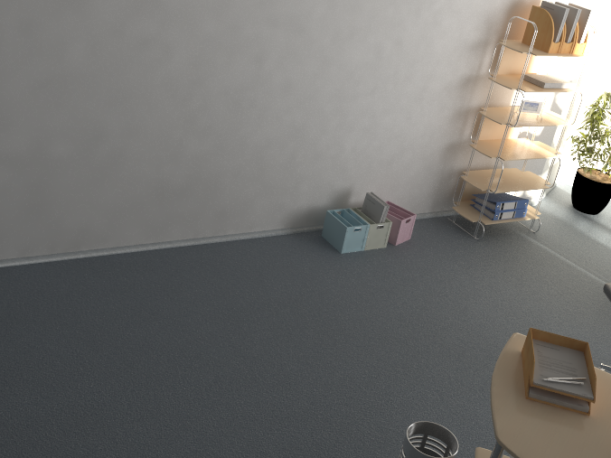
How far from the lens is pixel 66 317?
4.08m

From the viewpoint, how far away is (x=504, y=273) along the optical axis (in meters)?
5.40

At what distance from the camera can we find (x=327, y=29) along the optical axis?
476 centimetres

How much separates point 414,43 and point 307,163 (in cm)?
104

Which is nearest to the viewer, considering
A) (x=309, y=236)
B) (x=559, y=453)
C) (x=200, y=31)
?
(x=559, y=453)

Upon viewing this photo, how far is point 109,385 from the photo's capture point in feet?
12.1

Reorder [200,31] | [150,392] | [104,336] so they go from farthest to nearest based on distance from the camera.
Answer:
[200,31], [104,336], [150,392]

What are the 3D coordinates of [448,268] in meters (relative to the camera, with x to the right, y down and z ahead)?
(0.94, 0.26, 5.31)

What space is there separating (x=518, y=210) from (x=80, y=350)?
340 centimetres

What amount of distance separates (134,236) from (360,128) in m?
1.63

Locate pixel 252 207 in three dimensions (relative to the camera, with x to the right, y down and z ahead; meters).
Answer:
(-0.34, -0.14, 5.12)

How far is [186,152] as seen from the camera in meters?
4.67

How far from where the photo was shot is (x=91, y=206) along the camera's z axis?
452 centimetres

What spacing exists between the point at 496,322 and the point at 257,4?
2322 mm

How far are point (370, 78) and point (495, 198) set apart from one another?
1472 millimetres

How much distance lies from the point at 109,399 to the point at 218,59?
197 cm

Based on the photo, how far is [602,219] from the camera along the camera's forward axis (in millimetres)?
6567

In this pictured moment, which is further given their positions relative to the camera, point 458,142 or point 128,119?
point 458,142

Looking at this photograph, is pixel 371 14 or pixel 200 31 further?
pixel 371 14

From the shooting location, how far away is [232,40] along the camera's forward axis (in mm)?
4469

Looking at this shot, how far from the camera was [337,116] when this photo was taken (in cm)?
512

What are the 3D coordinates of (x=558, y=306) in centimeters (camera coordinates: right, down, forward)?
(159, 49, 512)
